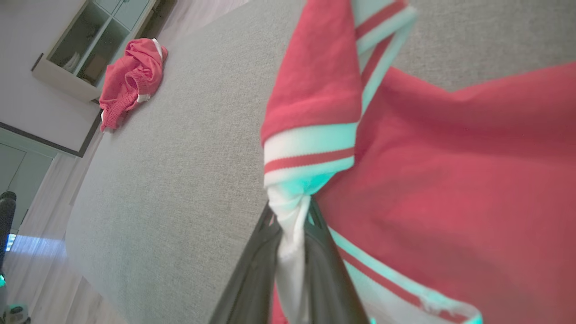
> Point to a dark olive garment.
No dark olive garment in view, so I can't say.
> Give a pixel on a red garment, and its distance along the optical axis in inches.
(450,171), 3.9 inches
